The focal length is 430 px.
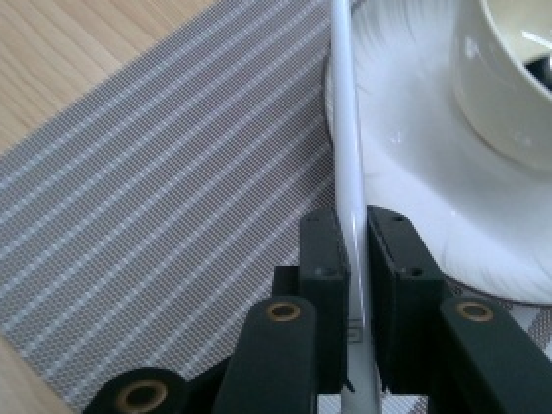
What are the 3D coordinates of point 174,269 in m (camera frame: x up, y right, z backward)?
(-0.027, -0.043, -0.189)

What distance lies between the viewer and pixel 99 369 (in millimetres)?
174

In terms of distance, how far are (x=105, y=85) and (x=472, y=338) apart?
0.21 meters

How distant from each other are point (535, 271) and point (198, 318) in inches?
5.97

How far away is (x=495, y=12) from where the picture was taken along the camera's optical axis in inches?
8.38

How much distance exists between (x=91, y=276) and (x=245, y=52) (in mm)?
134

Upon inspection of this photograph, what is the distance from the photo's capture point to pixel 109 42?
0.23 metres

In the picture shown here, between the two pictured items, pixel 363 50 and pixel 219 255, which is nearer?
pixel 219 255

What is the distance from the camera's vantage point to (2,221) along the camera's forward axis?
0.632 feet

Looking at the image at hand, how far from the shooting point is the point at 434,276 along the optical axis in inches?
2.89

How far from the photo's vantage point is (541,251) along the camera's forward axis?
19.1cm

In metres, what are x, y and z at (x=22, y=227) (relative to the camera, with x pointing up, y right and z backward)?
(-0.009, -0.108, -0.192)

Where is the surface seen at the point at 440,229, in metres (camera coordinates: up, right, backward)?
(-0.011, 0.077, -0.193)

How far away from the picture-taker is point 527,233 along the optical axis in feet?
0.64

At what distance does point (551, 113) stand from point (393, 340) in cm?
11.9

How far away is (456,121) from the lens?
21.5 centimetres

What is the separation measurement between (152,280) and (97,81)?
104 millimetres

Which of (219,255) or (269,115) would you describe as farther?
(269,115)

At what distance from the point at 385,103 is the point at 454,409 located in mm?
174

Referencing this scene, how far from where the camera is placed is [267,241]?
19.5 centimetres
